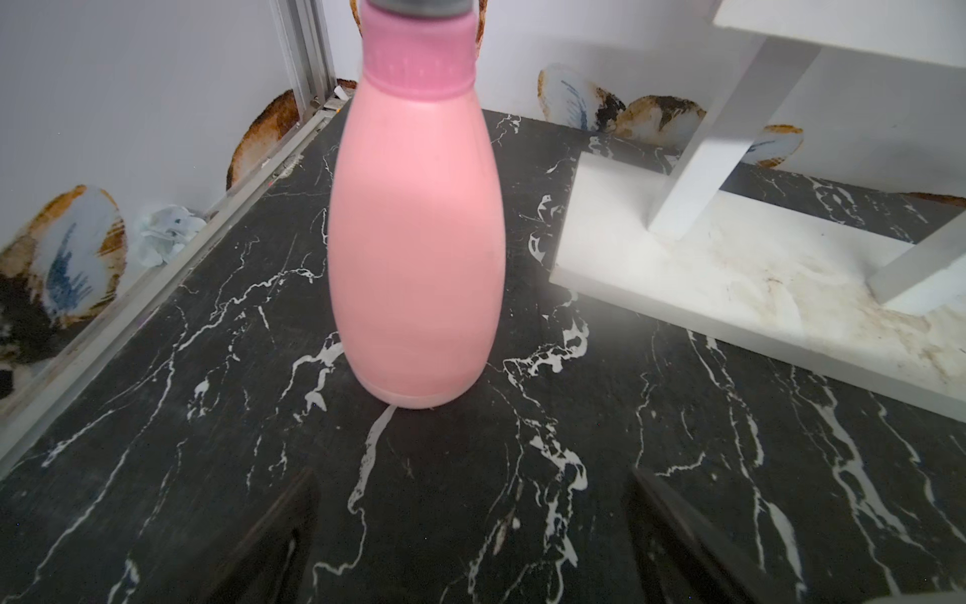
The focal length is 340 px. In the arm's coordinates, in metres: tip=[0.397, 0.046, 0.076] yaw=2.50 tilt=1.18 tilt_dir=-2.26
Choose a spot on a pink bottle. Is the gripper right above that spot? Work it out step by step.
Pink bottle: at (415, 235)
Spot straight below the gripper: (457, 524)
Offset right in the picture ≈ -0.019 m
Offset up in the picture ≈ 0.051 m
Picture right, in the arm's axes = (cos(yaw), sin(yaw)) = (cos(2.50), sin(2.50)) = (-0.801, 0.598)
Picture up, in the arm's axes = (-sin(yaw), cos(yaw)) = (-0.598, -0.801)
Move = offset right × picture right + offset up × picture up = -0.019 × (-0.801, 0.598) + 0.051 × (-0.598, -0.801) = (-0.015, -0.052) m
Goal = tip + move = (0.397, 0.046) + (-0.015, -0.052) = (0.382, -0.006) m
Length of the move = √((-0.015)² + (-0.052)²) = 0.054 m
Lined up (within 0.02 m)? 0.054 ≥ 0.02, so no
